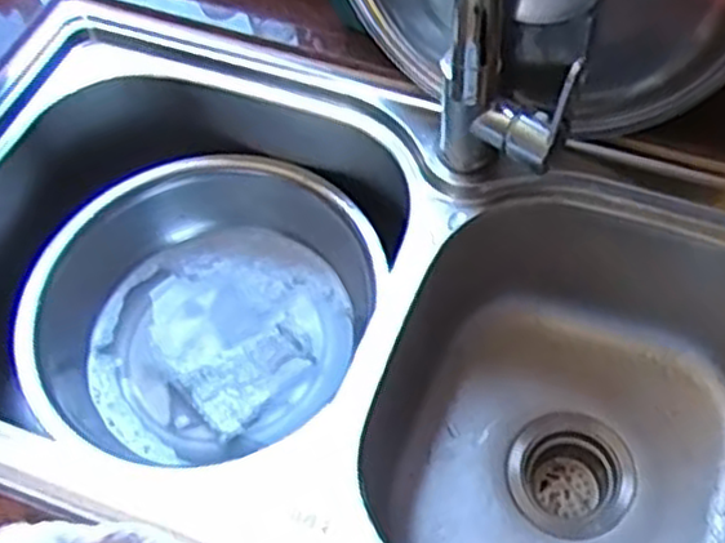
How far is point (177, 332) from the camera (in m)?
0.78
